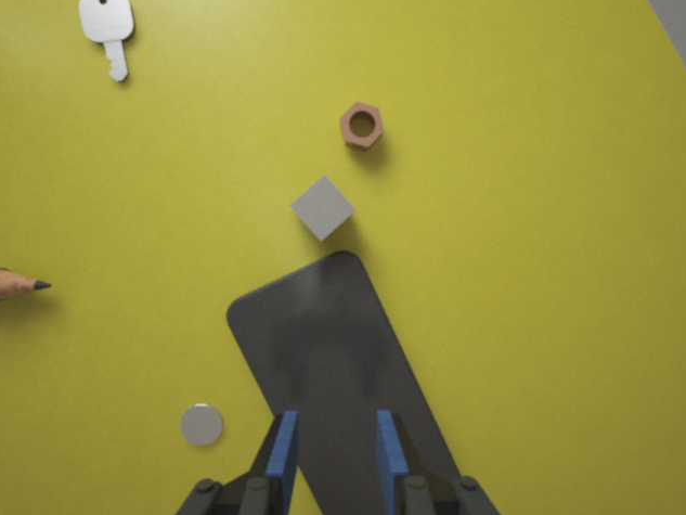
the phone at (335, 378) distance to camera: 7 in
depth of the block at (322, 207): 6 in
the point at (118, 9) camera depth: 6 in
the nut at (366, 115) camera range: 7 in
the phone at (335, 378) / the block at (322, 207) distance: 3 in
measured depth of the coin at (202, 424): 7 in
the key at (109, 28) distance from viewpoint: 6 in
